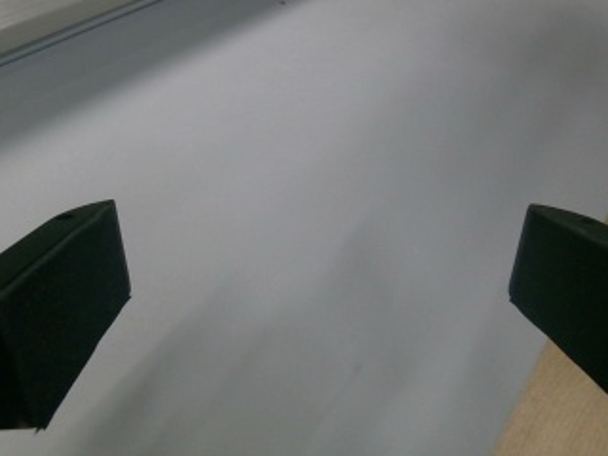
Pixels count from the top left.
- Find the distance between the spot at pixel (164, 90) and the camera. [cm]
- ~18.3 cm
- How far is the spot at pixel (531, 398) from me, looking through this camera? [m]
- ~0.134 m
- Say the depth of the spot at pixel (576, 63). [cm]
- ~25.5 cm
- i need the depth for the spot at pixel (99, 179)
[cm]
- ~15.2 cm
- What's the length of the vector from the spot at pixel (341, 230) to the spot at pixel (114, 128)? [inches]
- ~4.0 in
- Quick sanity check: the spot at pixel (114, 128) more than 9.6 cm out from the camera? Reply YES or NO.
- YES
